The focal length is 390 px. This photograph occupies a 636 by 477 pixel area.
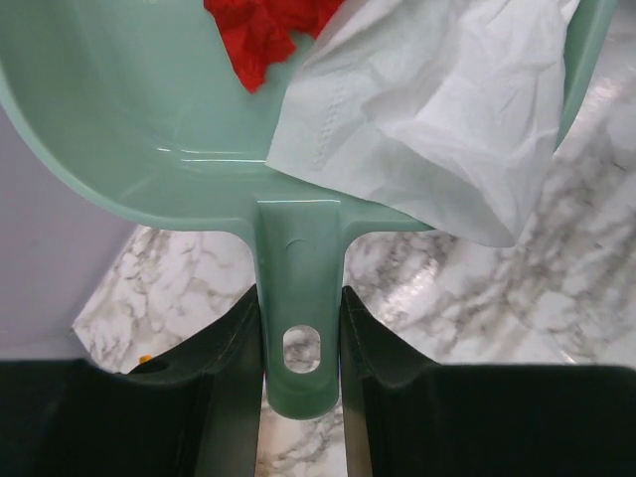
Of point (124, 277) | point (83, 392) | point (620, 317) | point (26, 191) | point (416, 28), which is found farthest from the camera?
point (124, 277)

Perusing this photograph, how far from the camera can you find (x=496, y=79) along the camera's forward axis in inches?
4.18

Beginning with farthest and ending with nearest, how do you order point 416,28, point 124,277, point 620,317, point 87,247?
point 124,277 > point 87,247 > point 620,317 > point 416,28

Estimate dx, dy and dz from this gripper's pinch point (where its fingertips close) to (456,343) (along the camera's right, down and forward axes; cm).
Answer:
(15.2, 8.8, 26.6)

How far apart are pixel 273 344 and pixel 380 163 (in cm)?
6.7

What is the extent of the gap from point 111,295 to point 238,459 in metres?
0.61

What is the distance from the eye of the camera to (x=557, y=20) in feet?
0.31

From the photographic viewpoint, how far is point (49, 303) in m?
0.58

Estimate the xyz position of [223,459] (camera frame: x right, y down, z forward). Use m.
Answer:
(-0.018, 0.040, 0.072)

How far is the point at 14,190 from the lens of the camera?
403 mm

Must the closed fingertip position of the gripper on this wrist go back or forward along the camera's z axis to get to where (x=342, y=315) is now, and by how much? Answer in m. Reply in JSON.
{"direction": "back", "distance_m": 0.036}

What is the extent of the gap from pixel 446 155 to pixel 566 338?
13.94 inches

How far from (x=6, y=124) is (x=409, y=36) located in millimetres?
394

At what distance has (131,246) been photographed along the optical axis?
588 millimetres

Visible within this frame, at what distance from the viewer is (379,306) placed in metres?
0.45

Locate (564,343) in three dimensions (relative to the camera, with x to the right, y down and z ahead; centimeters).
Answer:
(23.9, 9.8, 37.7)

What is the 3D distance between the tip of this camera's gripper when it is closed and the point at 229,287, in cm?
39.3

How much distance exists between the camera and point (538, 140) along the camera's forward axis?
0.327 feet

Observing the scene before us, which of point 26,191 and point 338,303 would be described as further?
point 26,191

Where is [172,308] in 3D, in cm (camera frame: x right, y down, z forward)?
(-21.4, 9.4, 55.9)

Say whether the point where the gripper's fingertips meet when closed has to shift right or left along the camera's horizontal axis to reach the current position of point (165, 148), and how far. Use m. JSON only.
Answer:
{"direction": "left", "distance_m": 0.043}

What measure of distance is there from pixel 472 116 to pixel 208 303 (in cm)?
48.4

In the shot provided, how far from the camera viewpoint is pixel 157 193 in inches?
4.37

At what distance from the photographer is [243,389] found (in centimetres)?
8.7

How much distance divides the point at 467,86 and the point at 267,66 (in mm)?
58

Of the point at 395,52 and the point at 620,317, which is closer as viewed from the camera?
the point at 395,52
